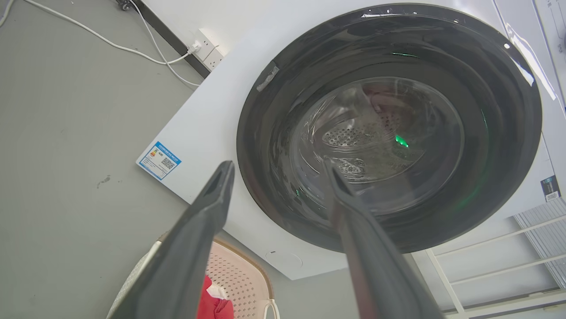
does the point at (108,129) exceed 100 centimeters in distance from the camera
(A) Yes (B) No
B
How far is the point at (147,221) from where the picture was taken?
(A) 53.1 centimeters (B) 28.4 centimeters (C) 185.4 centimeters (D) 99.2 centimeters
A
Roughly how far is the point at (108,88) from the point at (54,17) in the actual scene?
(A) 15.7 centimeters (B) 53.9 centimeters (C) 29.0 centimeters (D) 8.4 centimeters
C
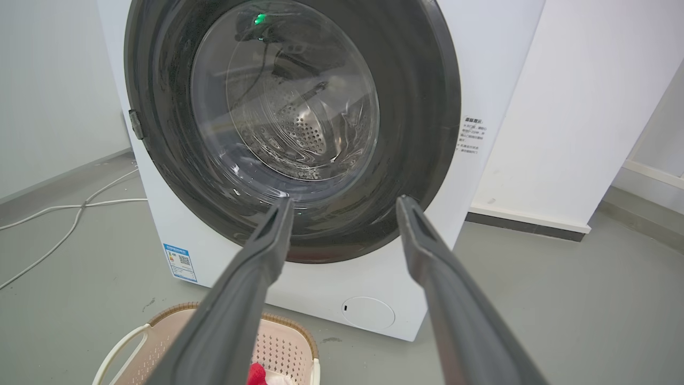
does the point at (165,274) exceed 30 centimeters in distance from the camera
(A) Yes (B) No
A
How far is the point at (264,285) from where the picture was taken?
(A) 20.0 centimeters (B) 8.1 centimeters (C) 12.7 centimeters (D) 5.1 centimeters
B
Roughly how far is the point at (270,372) from the point at (264,285) in the actual scene?
(A) 56.0 centimeters (B) 27.9 centimeters (C) 13.8 centimeters
A
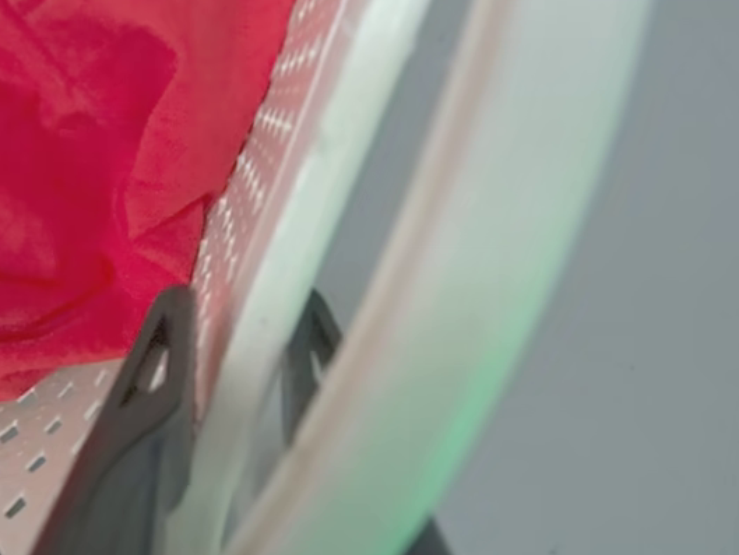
does the point at (78,101) exceed 22 centimeters in distance from the camera
(A) No (B) Yes
A
How far is the point at (55,252) from where the picture was taken?
(A) 16.6 centimeters (B) 7.7 centimeters
A
Roughly how far is the point at (78,101) from the point at (581,541) in the actual scene?
(A) 39.9 centimeters (B) 11.4 centimeters (C) 21.3 centimeters
C
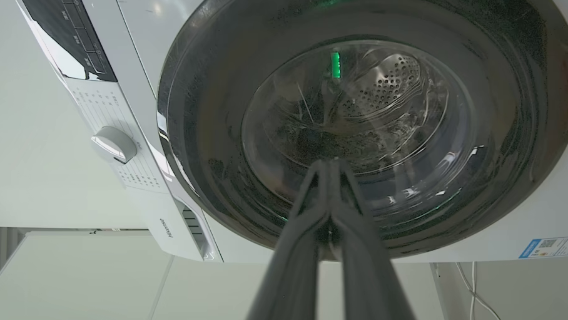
does the point at (152,319) exceed 89 centimeters in distance from the camera
(A) No (B) Yes
B
How far is the point at (58,56) from where the picture was taken?
(A) 40.1 centimeters (B) 60.2 centimeters
A
Roughly how far is the point at (58,56) from the point at (84,263) in the actual scene?
(A) 78.8 centimeters (B) 132.2 centimeters
B
